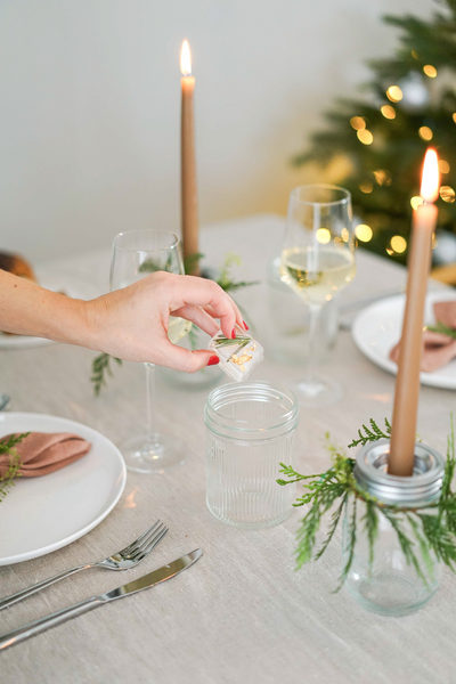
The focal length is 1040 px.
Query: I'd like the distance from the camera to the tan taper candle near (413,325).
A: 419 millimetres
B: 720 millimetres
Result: B
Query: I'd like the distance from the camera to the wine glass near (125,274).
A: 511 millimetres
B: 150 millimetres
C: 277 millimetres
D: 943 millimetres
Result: D
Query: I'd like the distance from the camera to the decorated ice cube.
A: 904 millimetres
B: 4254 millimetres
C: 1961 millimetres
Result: A
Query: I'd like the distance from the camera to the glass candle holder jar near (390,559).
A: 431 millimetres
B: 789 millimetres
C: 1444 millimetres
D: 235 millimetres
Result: B
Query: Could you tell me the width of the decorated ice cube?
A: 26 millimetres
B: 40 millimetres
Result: B
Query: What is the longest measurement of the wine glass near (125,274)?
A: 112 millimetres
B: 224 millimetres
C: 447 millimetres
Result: B
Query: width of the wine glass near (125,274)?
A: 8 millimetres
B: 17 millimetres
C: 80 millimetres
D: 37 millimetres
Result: C
